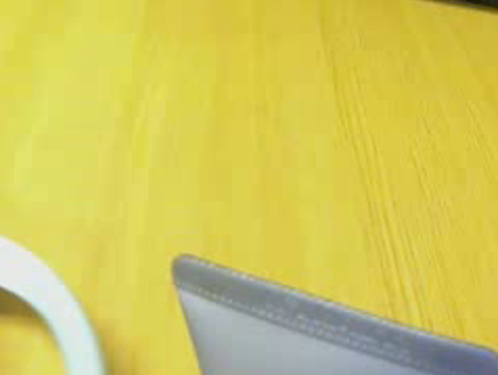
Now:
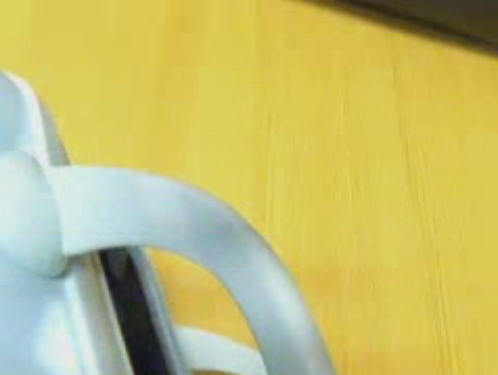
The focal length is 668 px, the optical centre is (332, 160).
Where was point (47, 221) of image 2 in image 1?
moved
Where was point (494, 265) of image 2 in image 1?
[463, 201]
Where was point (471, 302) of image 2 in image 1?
[428, 243]
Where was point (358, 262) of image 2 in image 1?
[250, 192]
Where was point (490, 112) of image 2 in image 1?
[447, 50]
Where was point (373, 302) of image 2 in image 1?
[270, 240]
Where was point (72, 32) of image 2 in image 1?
out of view
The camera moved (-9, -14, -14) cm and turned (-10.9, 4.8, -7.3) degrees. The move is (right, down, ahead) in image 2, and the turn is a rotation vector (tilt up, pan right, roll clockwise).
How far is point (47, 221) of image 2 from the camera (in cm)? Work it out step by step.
Match in image 1: it moved, so can't triangulate
Depth by eye ≈ 13.4 cm
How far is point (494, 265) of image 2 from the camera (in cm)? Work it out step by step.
Match in image 1: (463, 201)
Lens distortion: too large to triangulate
Depth by eye ≈ 54.3 cm
